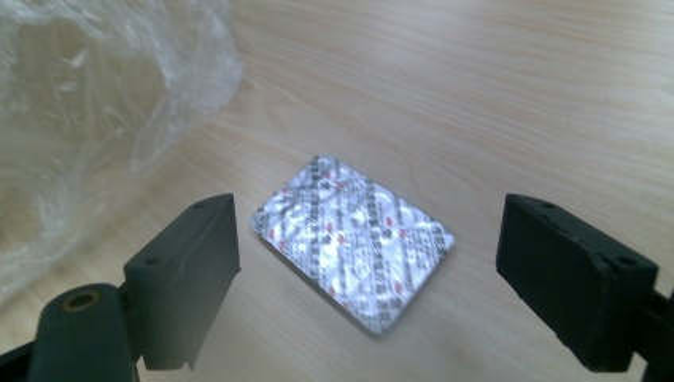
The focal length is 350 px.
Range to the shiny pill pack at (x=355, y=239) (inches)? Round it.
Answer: 6 inches
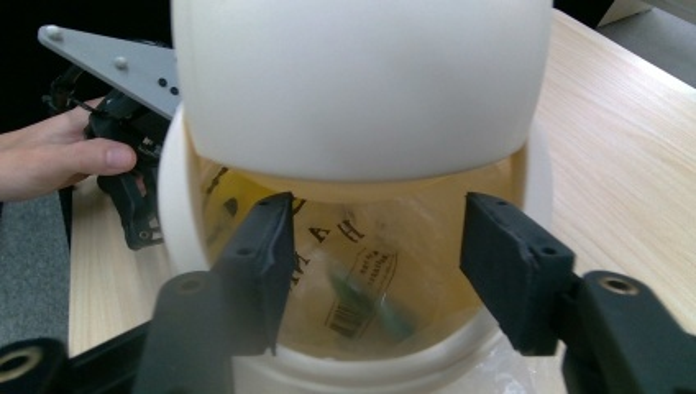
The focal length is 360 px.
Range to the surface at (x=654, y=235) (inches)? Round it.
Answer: 11 inches
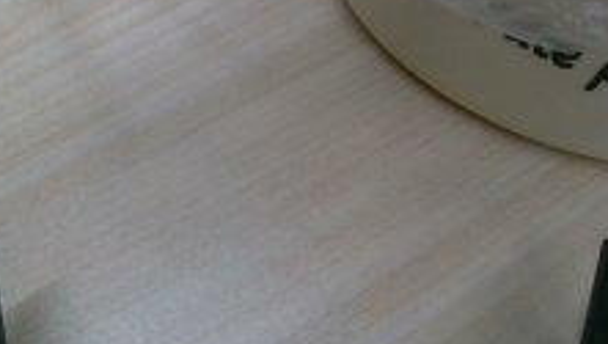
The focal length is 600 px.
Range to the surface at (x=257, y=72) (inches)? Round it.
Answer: 6 inches
